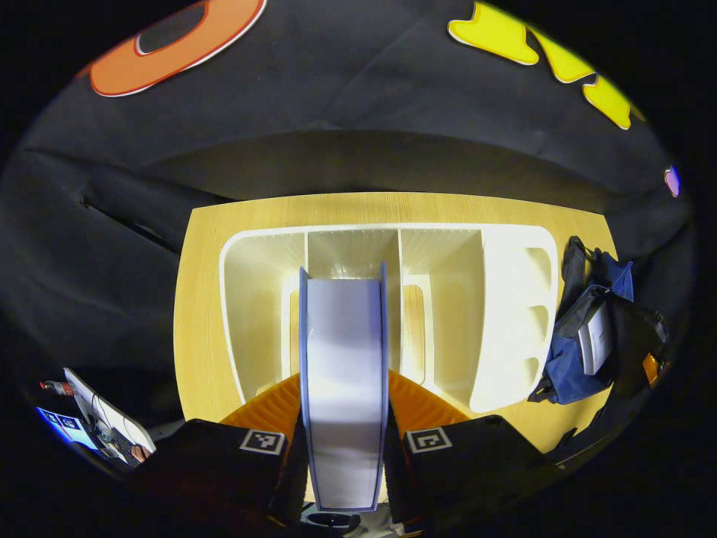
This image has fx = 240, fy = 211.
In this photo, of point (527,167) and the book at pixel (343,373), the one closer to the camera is the book at pixel (343,373).
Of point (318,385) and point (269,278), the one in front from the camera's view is point (318,385).
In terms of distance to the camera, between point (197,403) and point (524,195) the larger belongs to point (524,195).
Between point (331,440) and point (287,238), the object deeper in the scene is point (287,238).
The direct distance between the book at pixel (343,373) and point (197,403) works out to 17.1 in.
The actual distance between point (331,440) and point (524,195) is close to 20.7 in.
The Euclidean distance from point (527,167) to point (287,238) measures 15.5 in.
